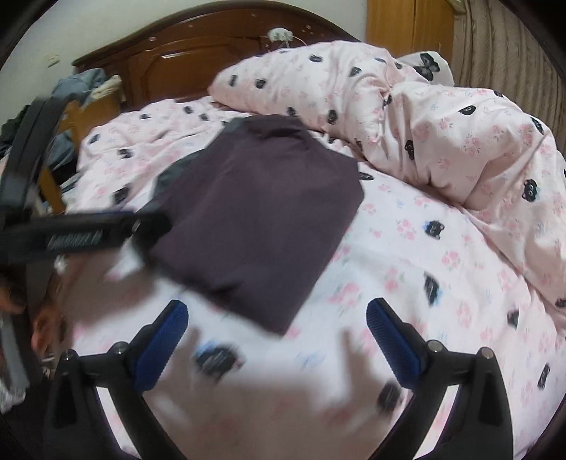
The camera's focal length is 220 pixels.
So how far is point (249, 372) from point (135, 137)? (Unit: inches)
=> 19 inches
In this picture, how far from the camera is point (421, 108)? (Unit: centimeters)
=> 22 centimeters
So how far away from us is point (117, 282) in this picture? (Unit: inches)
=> 6 inches
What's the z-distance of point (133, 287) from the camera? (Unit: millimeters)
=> 157 millimeters
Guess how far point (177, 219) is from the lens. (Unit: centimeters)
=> 17 centimeters
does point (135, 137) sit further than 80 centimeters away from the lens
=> no
